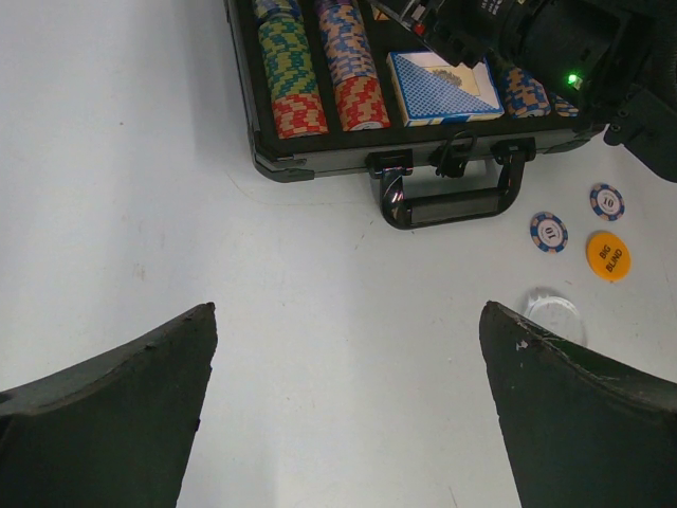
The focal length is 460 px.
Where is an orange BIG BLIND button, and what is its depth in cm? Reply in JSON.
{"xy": [607, 255], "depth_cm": 45.3}
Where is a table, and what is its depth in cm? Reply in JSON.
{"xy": [90, 191], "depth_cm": 35.3}
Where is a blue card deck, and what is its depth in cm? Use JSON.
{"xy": [443, 88], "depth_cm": 38.1}
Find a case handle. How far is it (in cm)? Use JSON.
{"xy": [449, 196], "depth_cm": 40.2}
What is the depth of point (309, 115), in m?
0.341
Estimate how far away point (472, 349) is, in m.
0.393
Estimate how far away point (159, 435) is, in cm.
10.3
